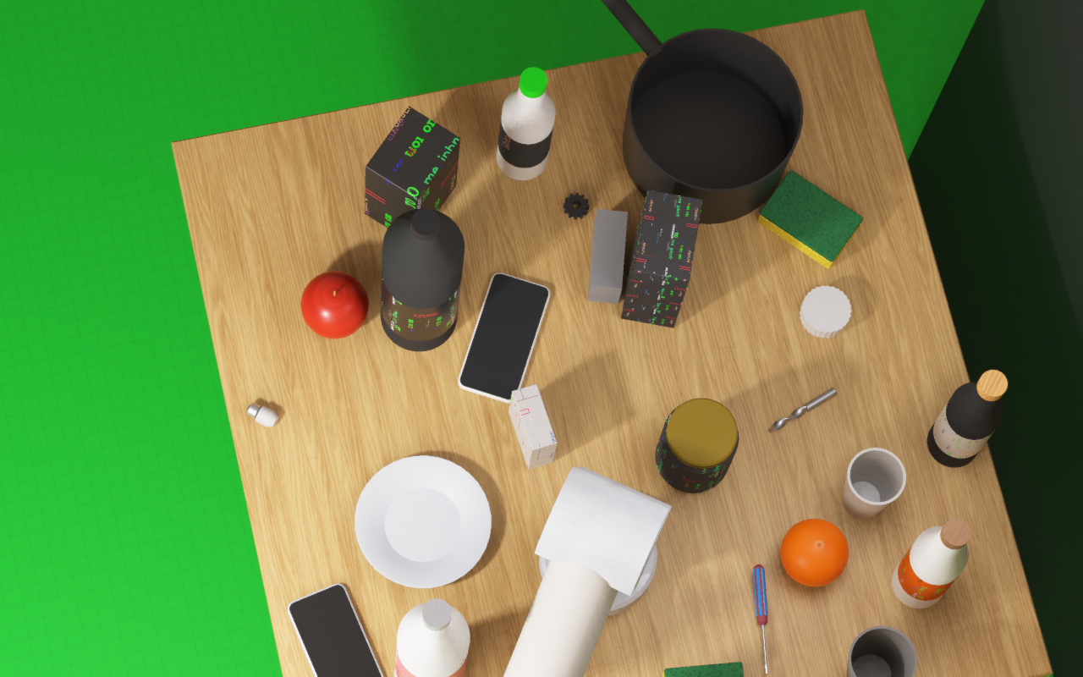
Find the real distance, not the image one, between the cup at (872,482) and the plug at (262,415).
About 0.69 meters apart.
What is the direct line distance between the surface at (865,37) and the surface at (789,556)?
My estimate is 0.66 meters.
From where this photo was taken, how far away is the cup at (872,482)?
I'd estimate 3.46 meters.
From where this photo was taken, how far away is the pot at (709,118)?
Looks like 3.59 meters.
